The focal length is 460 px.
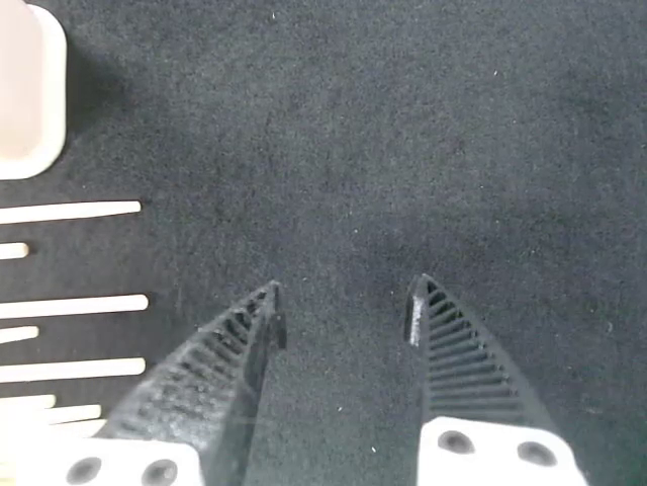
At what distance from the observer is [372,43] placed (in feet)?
0.61

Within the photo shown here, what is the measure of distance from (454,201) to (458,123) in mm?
31

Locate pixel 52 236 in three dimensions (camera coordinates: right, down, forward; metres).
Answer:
(-0.103, 0.000, 0.179)

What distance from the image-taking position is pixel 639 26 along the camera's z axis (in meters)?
0.18

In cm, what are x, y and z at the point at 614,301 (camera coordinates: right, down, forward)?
(11.0, 2.4, 17.1)

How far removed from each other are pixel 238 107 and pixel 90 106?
5.9cm

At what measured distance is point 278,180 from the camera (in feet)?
0.59

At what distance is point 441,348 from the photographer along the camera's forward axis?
10.1 cm

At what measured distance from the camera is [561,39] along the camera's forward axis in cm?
18.4

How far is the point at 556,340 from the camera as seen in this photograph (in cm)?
17.0

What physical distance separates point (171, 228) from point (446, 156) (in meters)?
0.11

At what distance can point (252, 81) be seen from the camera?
0.18 m

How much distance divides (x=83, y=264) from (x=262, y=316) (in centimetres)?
10.1

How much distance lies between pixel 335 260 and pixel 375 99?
6.6cm

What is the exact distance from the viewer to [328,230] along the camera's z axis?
17.7 cm

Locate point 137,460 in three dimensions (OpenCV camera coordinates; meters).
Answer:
(-0.028, 0.035, 0.072)

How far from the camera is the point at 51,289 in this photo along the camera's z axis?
17.7 centimetres

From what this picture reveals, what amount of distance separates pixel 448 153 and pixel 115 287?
0.14 meters
